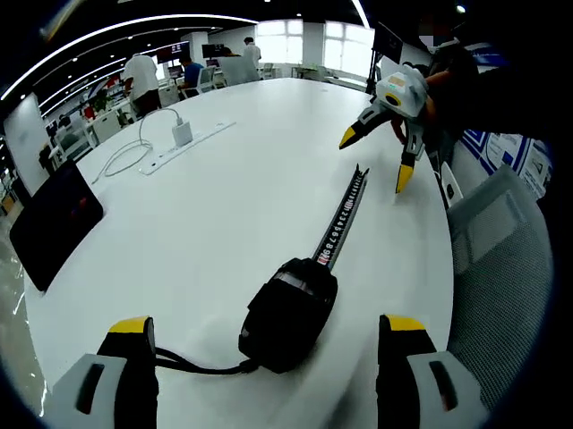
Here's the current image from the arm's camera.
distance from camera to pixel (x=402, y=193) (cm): 30
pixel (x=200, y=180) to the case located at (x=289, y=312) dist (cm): 28
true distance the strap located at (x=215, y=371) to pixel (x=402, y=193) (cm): 40
